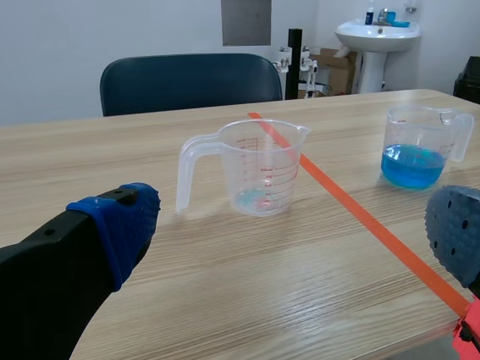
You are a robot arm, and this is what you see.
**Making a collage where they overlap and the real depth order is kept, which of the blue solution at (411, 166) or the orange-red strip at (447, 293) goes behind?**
The blue solution

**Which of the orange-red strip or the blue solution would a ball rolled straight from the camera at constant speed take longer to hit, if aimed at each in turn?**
The blue solution

